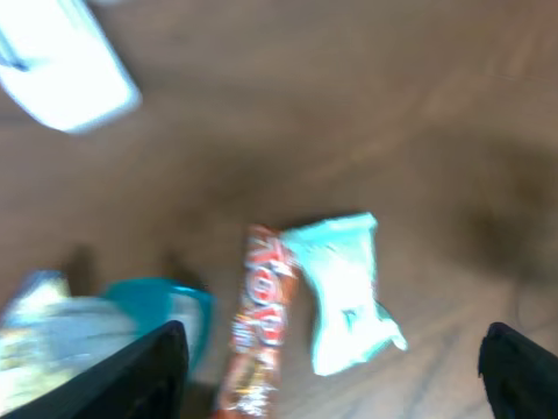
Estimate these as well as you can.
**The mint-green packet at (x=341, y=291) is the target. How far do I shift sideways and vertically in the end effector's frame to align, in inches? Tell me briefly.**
The gripper should go 0.3in to the right and 5.1in down.

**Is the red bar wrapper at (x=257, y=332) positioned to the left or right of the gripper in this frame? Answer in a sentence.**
The red bar wrapper at (x=257, y=332) is positioned to the gripper's left.

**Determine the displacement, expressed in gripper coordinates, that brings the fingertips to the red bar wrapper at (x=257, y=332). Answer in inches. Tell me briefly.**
Move the gripper 2.4in to the left, 6.4in down and 6.7in forward.

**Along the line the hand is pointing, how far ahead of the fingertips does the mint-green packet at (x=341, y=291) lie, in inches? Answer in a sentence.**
Ignoring sideways offset, the mint-green packet at (x=341, y=291) is ahead of the fingertips along the gripper's axis by 7.2in.

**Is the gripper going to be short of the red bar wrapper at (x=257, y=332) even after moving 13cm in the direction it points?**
Yes

